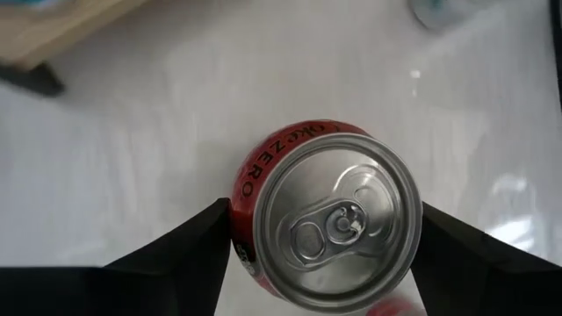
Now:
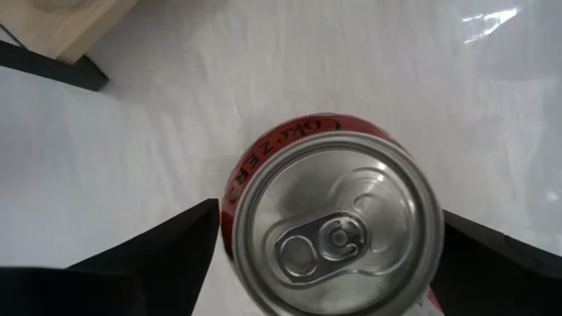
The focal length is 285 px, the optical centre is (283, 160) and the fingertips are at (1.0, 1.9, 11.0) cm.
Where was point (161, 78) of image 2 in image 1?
[122, 94]
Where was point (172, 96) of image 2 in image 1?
[131, 113]
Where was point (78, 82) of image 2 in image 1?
[31, 86]
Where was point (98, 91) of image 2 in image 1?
[51, 99]
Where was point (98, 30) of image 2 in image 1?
[65, 42]
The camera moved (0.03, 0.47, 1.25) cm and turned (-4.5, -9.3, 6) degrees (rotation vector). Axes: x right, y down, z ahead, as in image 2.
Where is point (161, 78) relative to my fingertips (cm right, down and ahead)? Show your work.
Same point in image 1: (122, 94)
Lens distortion: small
Corrected for the turn = (122, 94) rotated by (4.5, 9.3, -6) degrees = (169, 90)
Parallax in y = 90 - 78 = 12 px
Pixels from centre = 90 - 160 = -70 px
Depth = (focal length * move down - pixels from centre * move ahead) / parallax = (285 * 0.47 - (-70) * 1.25) / 12 = (133.95 - (-87.5)) / 12 = 221.45 / 12 = 18.5 cm
Right of the camera = (x - centre x) * depth / focal length = (161 - 283) * 18.5 / 285 = -7.9 cm
Down from the camera = (y - centre y) * depth / focal length = (78 - 160) * 18.5 / 285 = -5.3 cm
From the fingertips = (right, down, depth) - fingertips = (-7.9, -5.3, 18.5) - (1.0, 1.9, 11.0) = (-8.9, -7.2, 7.5) cm
Is that point where the fingertips would close? no
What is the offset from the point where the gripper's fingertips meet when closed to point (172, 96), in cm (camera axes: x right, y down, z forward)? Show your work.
Same point in image 1: (131, 113)
Lens distortion: small
Corrected for the turn = (131, 113) rotated by (4.5, 9.3, -6) degrees = (180, 107)
Parallax in y = 107 - 96 = 11 px
Pixels from centre = 107 - 160 = -53 px
Depth = (focal length * move down - pixels from centre * move ahead) / parallax = (285 * 0.47 - (-53) * 1.25) / 11 = (133.95 - (-66.25)) / 11 = 200.2 / 11 = 18.2 cm
Right of the camera = (x - centre x) * depth / focal length = (172 - 283) * 18.2 / 285 = -7.1 cm
Down from the camera = (y - centre y) * depth / focal length = (96 - 160) * 18.2 / 285 = -4.1 cm
From the fingertips = (right, down, depth) - fingertips = (-7.1, -4.1, 18.2) - (1.0, 1.9, 11.0) = (-8.1, -6.0, 7.2) cm
Is that point where the fingertips would close? no
